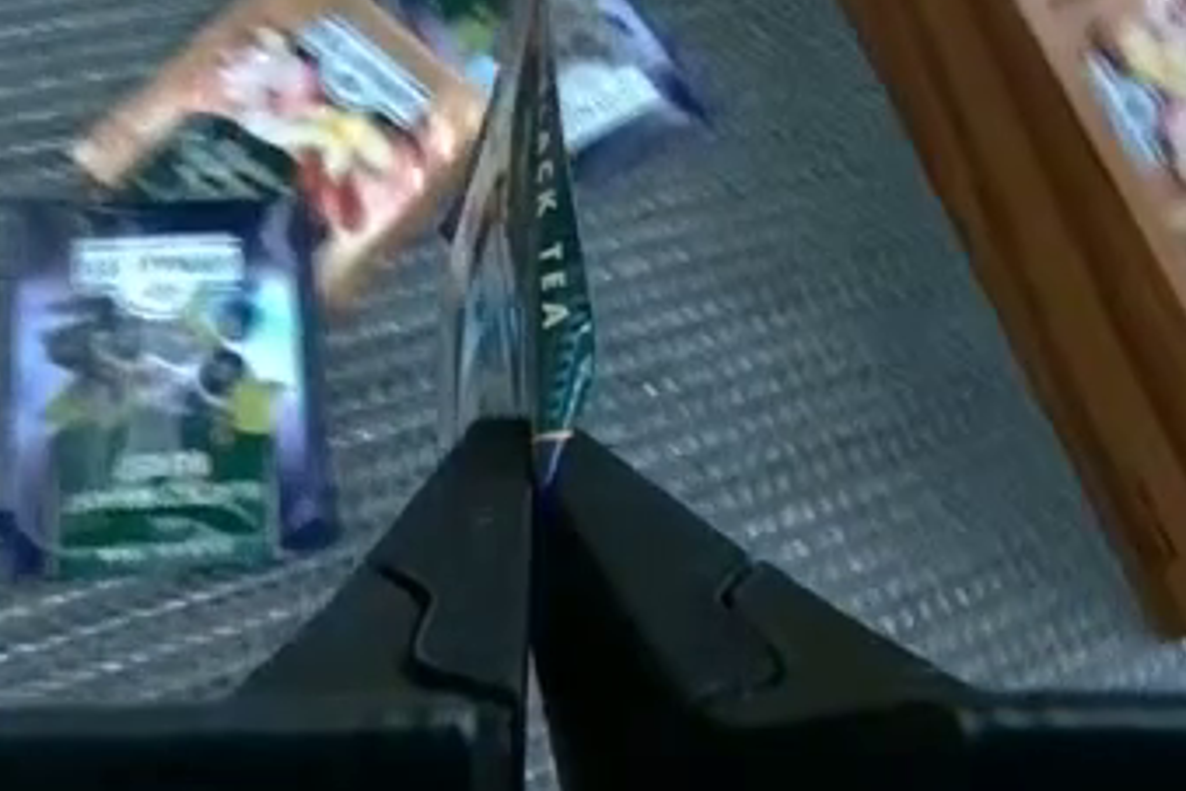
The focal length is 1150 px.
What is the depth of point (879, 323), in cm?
27.8
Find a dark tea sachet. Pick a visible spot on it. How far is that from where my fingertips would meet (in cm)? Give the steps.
Where the fingertips would meet: pixel (537, 462), depth ~ 10.9 cm
Dark tea sachet: pixel (166, 470), depth ~ 21.8 cm
Ahead = object depth - fingertip depth = 21.8 - 10.9 = 10.9 cm
Right of the fingertips ~ -6.0 cm
Down from the fingertips ~ 2.0 cm
Straight-line distance = sqrt(ahead**2 + right**2 + down**2) = sqrt(10.9**2 + (-6.0)**2 + 2.0**2) = 12.6 cm
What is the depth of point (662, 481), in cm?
24.7
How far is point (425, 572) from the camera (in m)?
0.073
